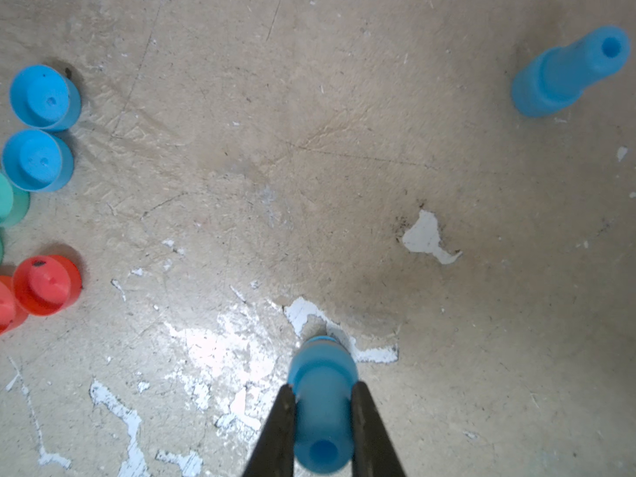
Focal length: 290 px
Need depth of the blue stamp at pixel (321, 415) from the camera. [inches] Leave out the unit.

3.3

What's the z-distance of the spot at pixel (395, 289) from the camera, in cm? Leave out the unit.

15.2

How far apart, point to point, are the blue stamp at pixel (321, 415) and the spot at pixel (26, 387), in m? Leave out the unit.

0.160

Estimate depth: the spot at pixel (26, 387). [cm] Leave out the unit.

14.7

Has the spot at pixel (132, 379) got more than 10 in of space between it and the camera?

no

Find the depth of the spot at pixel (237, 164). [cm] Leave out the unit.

14.4

